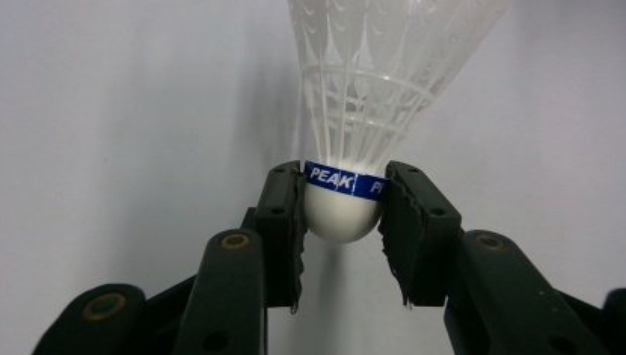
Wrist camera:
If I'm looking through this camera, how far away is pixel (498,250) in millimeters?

68

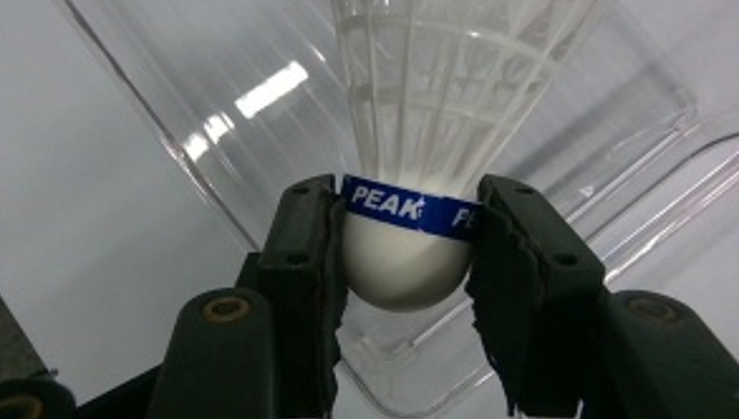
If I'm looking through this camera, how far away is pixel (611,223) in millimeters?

200

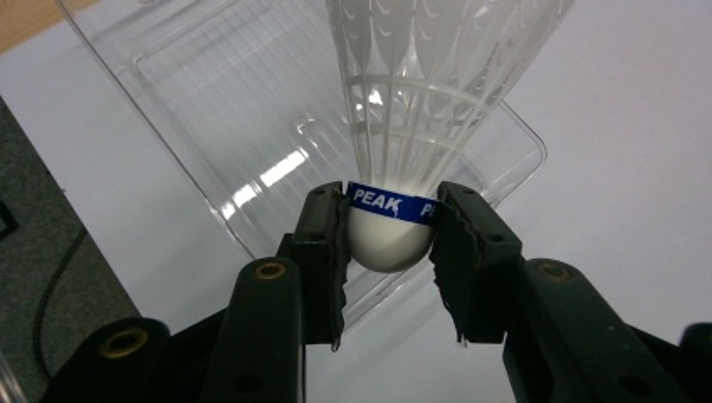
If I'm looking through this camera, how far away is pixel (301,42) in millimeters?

287

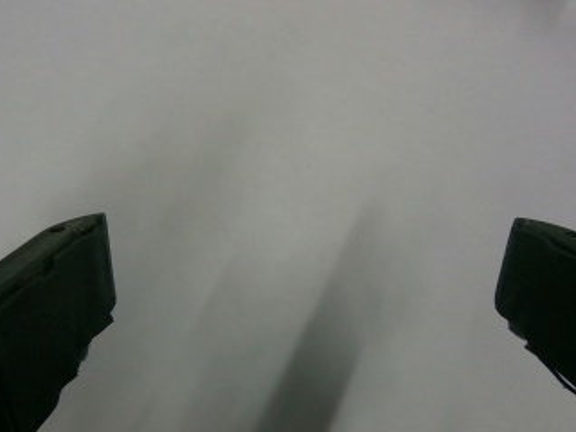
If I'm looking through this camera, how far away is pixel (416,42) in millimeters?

196

